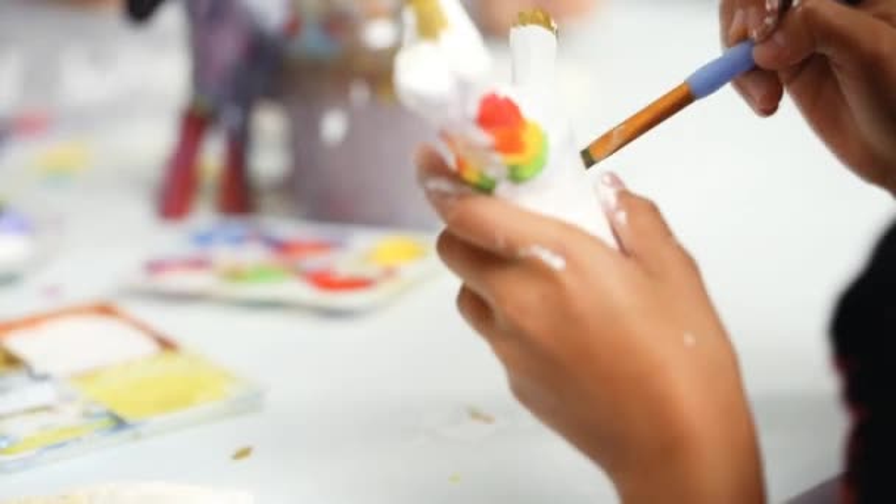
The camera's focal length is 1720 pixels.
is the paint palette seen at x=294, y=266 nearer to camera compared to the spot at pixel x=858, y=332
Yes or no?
No.

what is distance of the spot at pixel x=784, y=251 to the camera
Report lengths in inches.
47.1 in.

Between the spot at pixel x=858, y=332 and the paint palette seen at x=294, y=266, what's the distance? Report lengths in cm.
53.3 cm.

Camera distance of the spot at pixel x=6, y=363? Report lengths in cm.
101.7 cm.

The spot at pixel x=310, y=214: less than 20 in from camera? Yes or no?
No.

